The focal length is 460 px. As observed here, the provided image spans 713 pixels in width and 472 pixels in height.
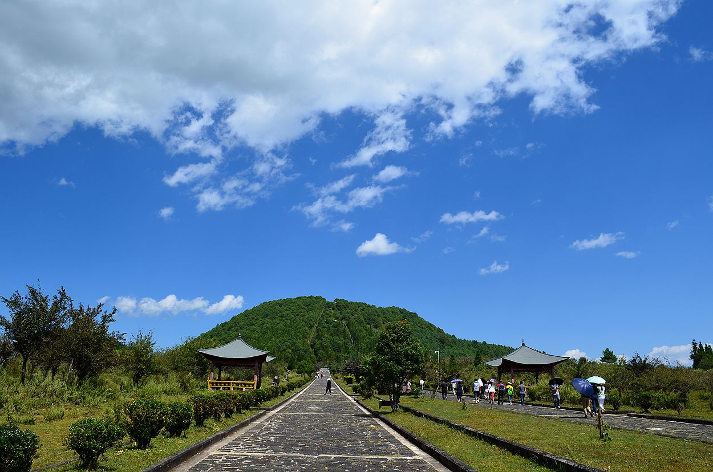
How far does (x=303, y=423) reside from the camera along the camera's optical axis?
16.7 m

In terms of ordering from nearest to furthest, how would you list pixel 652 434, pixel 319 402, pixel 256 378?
pixel 652 434, pixel 319 402, pixel 256 378

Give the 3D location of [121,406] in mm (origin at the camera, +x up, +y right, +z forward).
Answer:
(-6636, -9149, 18000)

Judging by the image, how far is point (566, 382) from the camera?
36.7 meters

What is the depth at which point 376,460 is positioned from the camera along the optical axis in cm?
959

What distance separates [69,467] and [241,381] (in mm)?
33276

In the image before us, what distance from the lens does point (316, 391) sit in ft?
161

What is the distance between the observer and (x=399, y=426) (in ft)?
50.1

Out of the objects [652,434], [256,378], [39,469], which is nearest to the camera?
[39,469]

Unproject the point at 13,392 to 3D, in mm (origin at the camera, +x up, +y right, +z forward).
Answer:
(-6060, -13280, 17875)

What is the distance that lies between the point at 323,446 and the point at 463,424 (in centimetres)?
519

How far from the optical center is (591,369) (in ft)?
117

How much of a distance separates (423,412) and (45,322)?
19.3 meters

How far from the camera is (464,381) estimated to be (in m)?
47.6

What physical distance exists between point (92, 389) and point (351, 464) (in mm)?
18453

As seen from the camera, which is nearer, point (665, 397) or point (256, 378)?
point (665, 397)

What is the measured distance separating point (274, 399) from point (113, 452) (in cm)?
2144

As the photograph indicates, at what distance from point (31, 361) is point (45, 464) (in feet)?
70.6

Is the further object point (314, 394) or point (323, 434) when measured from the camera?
point (314, 394)

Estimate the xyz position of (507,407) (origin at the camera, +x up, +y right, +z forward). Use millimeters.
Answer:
(-9170, 8075, 24625)

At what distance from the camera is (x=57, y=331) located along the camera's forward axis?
23.6 meters

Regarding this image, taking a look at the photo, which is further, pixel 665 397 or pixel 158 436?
pixel 665 397

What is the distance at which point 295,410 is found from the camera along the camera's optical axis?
23547mm
